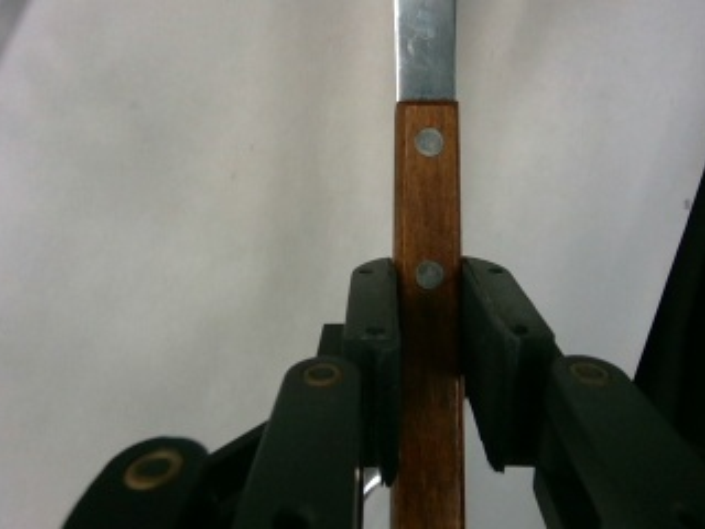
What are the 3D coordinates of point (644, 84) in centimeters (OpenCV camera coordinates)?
(10.0, -6.1, 15.5)

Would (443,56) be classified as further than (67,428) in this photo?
No

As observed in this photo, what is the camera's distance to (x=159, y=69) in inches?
5.89

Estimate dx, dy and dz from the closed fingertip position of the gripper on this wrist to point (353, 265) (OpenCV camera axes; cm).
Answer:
(-1.8, -0.6, 3.6)

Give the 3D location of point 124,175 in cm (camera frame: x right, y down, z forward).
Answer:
(-6.8, -2.7, 14.7)

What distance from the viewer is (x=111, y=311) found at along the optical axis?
5.69 inches

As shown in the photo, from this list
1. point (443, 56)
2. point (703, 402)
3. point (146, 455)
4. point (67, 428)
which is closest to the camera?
point (146, 455)

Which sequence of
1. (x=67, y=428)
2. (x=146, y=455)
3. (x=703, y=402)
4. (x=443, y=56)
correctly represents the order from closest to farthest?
(x=146, y=455) → (x=443, y=56) → (x=67, y=428) → (x=703, y=402)

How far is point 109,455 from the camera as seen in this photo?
14.2cm

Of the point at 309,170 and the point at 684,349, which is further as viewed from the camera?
the point at 684,349

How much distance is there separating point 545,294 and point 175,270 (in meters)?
0.115

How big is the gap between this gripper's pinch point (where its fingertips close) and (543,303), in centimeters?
5.7

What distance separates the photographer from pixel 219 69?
0.493 ft

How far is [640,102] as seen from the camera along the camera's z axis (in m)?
0.155

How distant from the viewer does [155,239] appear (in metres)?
0.146

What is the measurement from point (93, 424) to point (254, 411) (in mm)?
46

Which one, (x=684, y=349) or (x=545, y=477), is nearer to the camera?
(x=545, y=477)

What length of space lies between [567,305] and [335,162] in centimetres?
8.7

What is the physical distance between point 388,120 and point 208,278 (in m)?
0.074

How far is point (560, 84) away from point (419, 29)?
9.0 cm

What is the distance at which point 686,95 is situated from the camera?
0.510 feet

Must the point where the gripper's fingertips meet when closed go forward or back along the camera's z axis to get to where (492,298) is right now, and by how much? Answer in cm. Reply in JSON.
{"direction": "back", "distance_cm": 3.4}

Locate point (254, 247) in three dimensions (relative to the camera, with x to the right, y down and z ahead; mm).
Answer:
(-29, -5, 147)

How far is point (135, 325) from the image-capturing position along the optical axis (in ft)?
0.474

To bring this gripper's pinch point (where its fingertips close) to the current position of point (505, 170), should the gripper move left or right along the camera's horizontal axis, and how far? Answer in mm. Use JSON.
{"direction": "right", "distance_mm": 31}

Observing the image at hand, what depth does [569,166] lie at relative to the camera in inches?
6.00

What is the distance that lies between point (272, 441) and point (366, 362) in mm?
19
